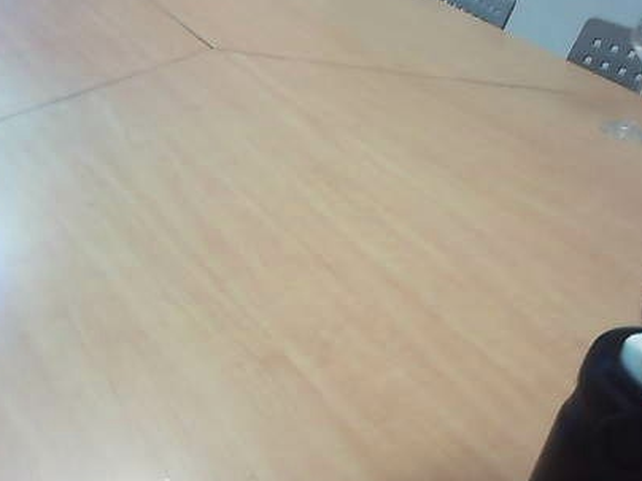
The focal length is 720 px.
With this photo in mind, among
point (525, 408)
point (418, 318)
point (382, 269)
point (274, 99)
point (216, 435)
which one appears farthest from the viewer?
point (274, 99)

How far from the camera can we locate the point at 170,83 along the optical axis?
3.332 ft

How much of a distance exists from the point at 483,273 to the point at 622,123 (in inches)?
23.74

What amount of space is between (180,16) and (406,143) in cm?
56.2

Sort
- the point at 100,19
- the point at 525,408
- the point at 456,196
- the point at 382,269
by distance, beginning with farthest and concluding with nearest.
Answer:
the point at 100,19 → the point at 456,196 → the point at 382,269 → the point at 525,408

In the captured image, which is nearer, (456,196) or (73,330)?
(73,330)

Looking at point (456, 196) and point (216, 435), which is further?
point (456, 196)

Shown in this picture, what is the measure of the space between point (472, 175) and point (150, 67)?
49.4cm

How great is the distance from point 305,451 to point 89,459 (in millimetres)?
137

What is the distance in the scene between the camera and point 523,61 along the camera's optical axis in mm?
1390

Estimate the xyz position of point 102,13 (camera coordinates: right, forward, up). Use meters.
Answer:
(-0.370, 1.245, 0.385)

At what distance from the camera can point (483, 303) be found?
2.158 ft

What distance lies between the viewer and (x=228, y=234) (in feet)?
2.29

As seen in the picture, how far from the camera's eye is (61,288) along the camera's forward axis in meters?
0.59

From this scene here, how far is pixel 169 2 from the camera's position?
4.483 ft

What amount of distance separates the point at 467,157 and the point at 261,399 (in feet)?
1.78

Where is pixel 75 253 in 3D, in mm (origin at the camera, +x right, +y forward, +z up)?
(-216, 635, -11)

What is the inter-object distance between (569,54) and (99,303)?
119.1 centimetres

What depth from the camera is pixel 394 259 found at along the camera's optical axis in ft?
2.30

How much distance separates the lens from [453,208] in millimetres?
817

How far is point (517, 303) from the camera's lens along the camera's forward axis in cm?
66.6

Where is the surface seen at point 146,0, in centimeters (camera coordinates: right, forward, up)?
(-31.8, 134.5, 43.9)

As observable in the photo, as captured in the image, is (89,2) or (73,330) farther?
(89,2)
